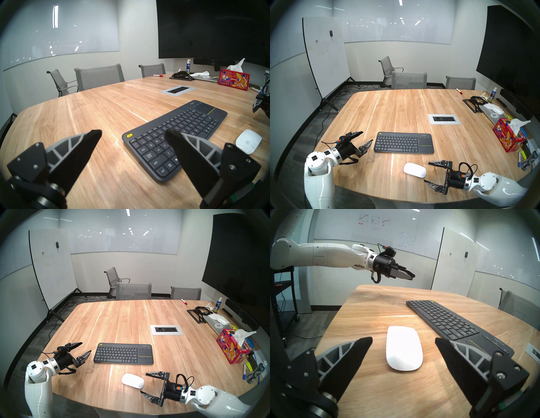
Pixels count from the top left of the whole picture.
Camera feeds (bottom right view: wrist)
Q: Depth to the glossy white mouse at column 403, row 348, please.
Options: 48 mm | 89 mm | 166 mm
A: 166 mm
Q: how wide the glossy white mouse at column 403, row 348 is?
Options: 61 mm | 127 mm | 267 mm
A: 61 mm
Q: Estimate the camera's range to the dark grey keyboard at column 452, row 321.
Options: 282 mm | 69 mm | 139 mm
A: 282 mm
